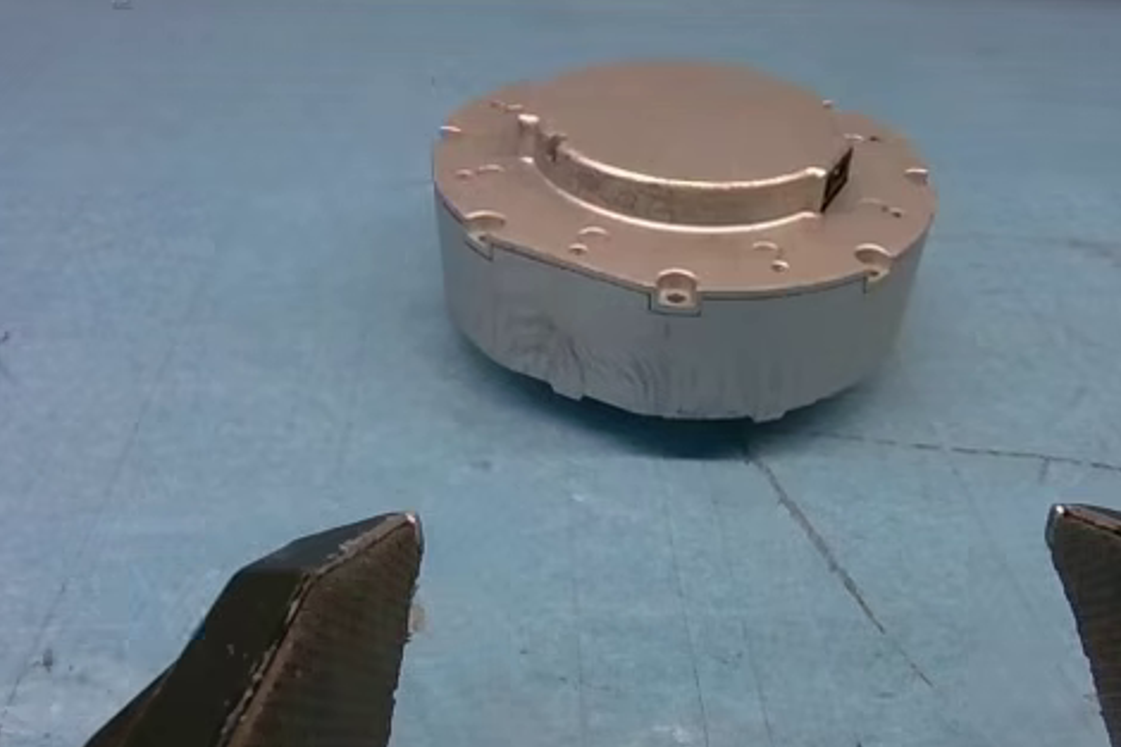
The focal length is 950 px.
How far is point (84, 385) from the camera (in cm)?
22.8
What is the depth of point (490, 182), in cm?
21.9
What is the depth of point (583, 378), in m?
0.216
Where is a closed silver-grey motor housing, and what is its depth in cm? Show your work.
Location: (683, 247)
Edges: (439, 233), (921, 248)
Size in pixels = sqrt((921 - 439)^2 + (248 - 233)^2) = 482 px
True size: about 10.9 cm
Distance from the camera = focal length * true size / size in pixels = 950 * 10.9 / 482 = 21.5 cm
